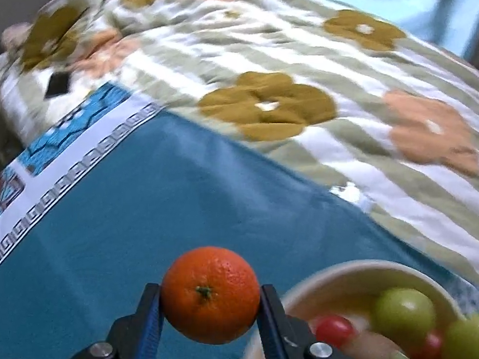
- How about the tangerine @ (210,292), does it exceed 0.8 inches across?
- yes
- Give the depth of the flowered duvet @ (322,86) relative to the camera. In inches, please. Reply in plain English.
- The camera is 24.1 inches from the flowered duvet.
- Looking at this photo, what's the depth of the tangerine @ (210,292)? In inches, please. Reply in plain English.
- It's about 4.0 inches away.
